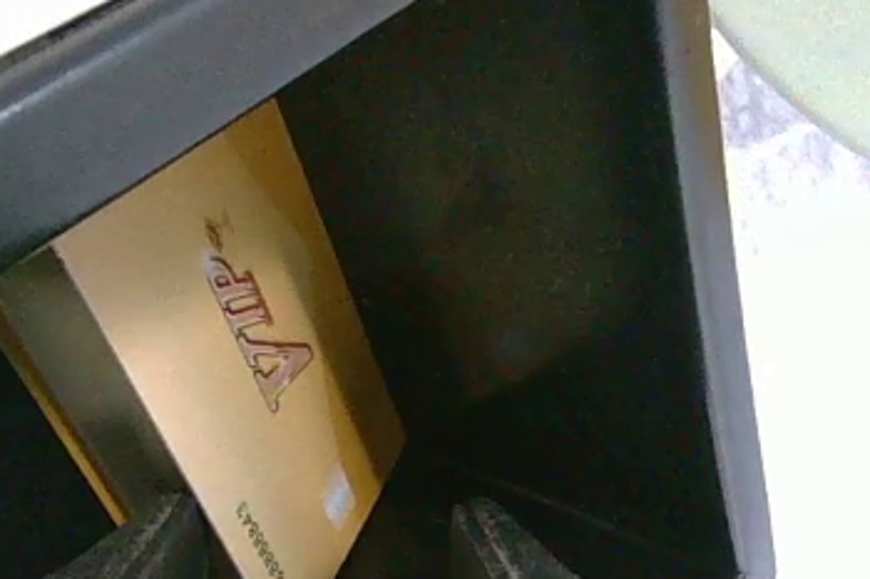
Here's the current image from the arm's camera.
What forward distance along the approach axis separates the fingertips from the orange-gold card at [210, 279]?
2.5 cm
gripper to the orange-gold card at [210, 279]: go left or go right?
Left
